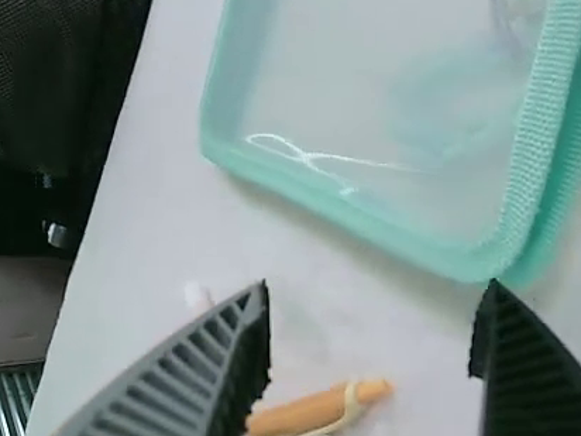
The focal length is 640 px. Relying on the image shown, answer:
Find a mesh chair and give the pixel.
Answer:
(13, 17)

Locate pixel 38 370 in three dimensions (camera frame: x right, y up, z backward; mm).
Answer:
(-366, -221, -953)

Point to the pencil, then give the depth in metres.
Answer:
(308, 408), 0.236 metres

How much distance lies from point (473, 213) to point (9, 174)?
0.643 meters

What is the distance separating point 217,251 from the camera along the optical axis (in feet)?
1.039

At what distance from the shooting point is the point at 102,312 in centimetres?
41.6

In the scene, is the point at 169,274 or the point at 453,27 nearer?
the point at 453,27

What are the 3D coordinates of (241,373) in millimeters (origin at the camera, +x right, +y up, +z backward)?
(-8, -26, -108)

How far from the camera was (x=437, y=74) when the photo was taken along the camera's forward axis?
218 millimetres

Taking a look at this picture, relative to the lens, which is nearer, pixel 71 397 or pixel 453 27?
pixel 453 27

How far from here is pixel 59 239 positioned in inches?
29.19

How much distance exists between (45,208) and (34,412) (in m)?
0.310

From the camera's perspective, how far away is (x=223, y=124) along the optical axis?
319 millimetres

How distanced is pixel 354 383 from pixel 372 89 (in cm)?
10.9

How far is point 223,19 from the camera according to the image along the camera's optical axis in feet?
1.081

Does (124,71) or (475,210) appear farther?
(124,71)

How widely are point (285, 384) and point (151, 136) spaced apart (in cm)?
20.2

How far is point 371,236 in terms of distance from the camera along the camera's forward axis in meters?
0.202

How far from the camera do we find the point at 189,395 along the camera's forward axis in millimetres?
100
